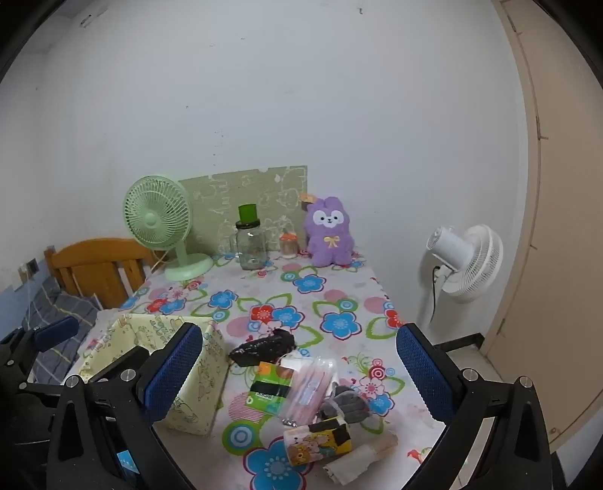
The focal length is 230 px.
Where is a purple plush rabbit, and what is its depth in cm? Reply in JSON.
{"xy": [327, 220], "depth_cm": 68.0}
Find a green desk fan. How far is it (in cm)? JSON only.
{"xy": [158, 215], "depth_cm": 51.7}
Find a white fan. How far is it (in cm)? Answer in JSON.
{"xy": [472, 257], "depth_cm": 61.2}
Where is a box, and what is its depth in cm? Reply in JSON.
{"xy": [191, 414], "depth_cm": 20.3}
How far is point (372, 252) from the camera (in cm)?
83.2
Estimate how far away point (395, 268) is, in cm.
86.3
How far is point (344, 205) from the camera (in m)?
0.76
